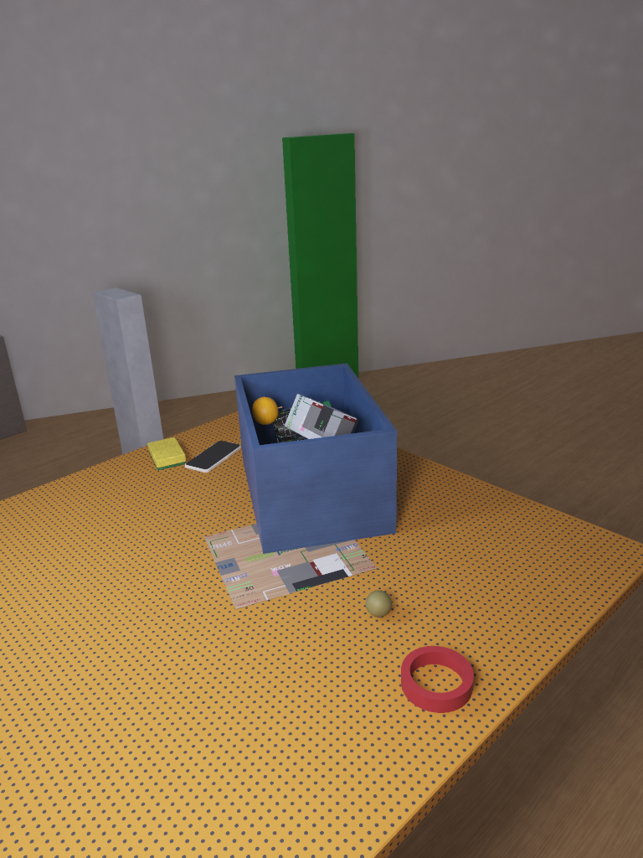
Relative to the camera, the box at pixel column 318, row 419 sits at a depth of 130 centimetres.
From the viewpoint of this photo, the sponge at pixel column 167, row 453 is 158 centimetres away.
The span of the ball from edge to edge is 4 centimetres.
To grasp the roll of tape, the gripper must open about 10 centimetres.
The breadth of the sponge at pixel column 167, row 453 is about 8 centimetres.
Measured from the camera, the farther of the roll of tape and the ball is the ball.
